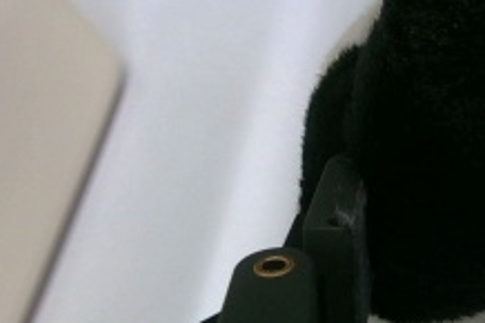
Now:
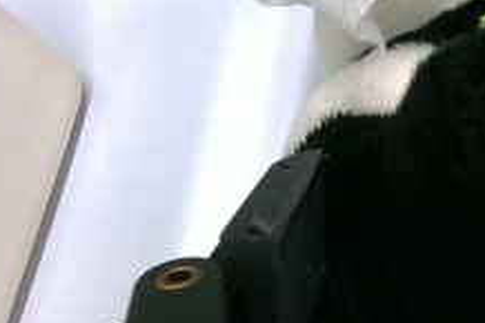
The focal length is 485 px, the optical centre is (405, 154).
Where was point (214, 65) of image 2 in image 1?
[259, 57]
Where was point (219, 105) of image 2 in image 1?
[262, 98]
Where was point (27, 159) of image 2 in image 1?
[61, 139]
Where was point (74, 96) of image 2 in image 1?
[112, 80]
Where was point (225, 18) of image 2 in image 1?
[272, 11]
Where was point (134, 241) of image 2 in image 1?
[166, 233]
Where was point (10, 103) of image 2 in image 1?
[50, 79]
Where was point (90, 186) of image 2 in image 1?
[121, 172]
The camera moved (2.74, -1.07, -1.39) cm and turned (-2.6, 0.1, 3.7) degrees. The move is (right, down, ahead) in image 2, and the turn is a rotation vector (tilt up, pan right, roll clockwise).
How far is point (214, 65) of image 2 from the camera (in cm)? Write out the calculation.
Same point in image 1: (259, 57)
Lens distortion: small
Without the rotation = (259, 57) rotated by (2.6, -0.1, -3.7) degrees = (250, 44)
Parallax in x = 250 - 214 = 36 px
Pixels from centre = 250 - 405 = -155 px
Depth = (focal length · move right - pixels from centre · move ahead) / parallax = (485 · 2.74 - (-155) · (-1.39)) / 36 = (1328.9 - 215.45) / 36 = 1113.45 / 36 = 30.9 cm
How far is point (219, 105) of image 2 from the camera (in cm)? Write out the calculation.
Same point in image 1: (262, 98)
Lens distortion: small
Without the rotation = (262, 98) rotated by (2.6, -0.1, -3.7) degrees = (256, 85)
Parallax in x = 256 - 219 = 37 px
Pixels from centre = 256 - 405 = -149 px
Depth = (focal length · move right - pixels from centre · move ahead) / parallax = (485 · 2.74 - (-149) · (-1.39)) / 37 = (1328.9 - 207.11) / 37 = 1121.79 / 37 = 30.3 cm
